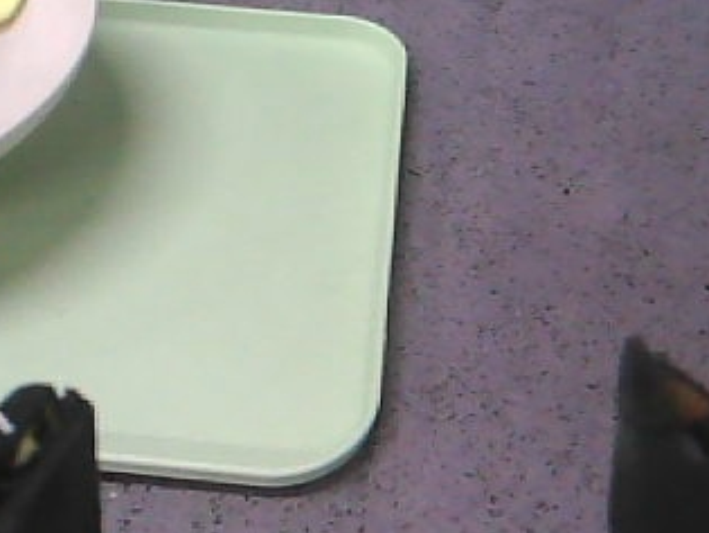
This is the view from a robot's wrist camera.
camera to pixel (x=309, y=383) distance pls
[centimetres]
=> 38.3cm
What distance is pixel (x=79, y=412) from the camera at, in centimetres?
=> 11.0cm
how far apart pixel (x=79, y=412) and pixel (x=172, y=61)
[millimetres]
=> 422mm
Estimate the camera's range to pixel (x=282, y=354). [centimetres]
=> 39.2cm
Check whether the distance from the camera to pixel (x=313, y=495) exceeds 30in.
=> no
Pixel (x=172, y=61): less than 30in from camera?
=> yes
